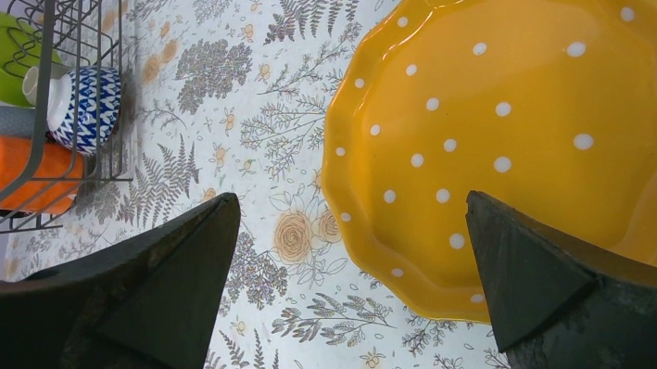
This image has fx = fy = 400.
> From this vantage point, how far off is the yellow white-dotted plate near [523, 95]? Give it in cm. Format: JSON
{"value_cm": 20.6}
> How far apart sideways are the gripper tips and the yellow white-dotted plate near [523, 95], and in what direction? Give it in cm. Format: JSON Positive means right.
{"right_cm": 8.8}
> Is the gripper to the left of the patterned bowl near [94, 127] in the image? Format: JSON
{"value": false}
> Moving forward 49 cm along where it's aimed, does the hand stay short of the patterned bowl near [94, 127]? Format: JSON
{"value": false}
